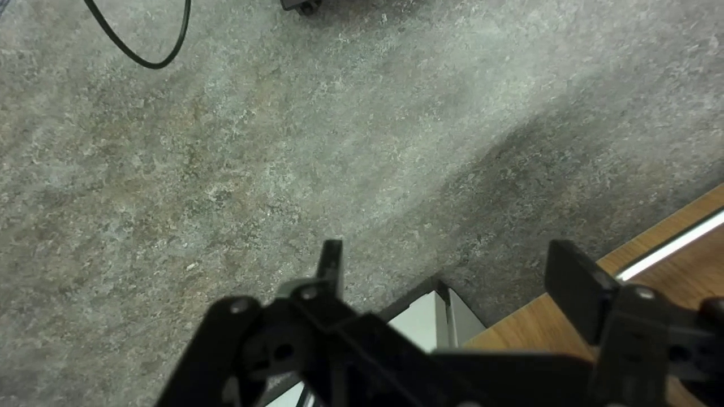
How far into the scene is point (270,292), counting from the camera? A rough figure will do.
The distance between the lens and point (270,292) is 118 centimeters.
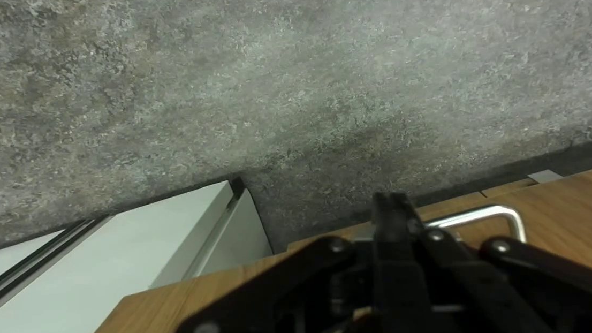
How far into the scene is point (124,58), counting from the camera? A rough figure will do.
The distance between the lens and point (124,58) is 101 centimeters.
